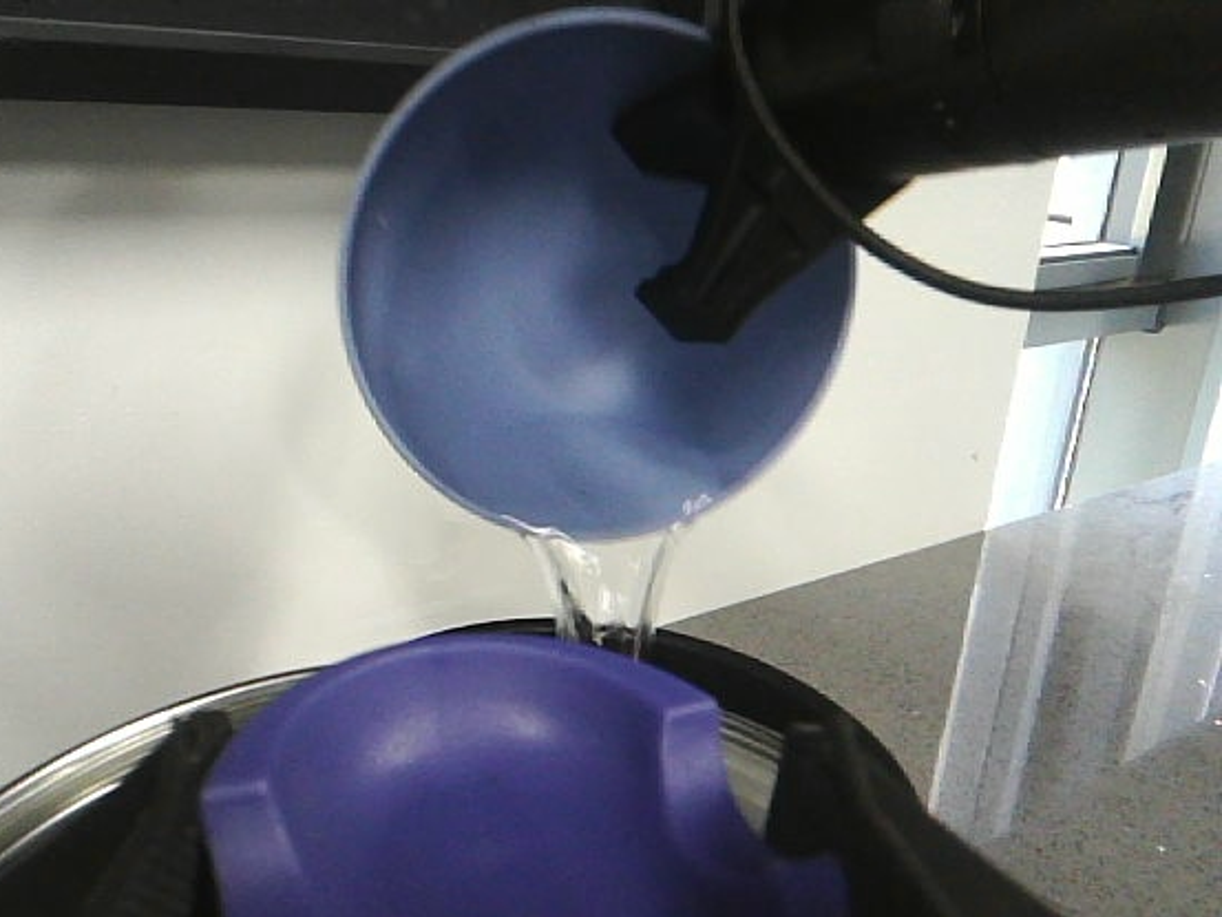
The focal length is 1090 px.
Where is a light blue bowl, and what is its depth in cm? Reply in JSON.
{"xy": [518, 370], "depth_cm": 34.0}
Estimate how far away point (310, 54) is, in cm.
37.4
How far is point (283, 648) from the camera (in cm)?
52.8
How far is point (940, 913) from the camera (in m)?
0.075
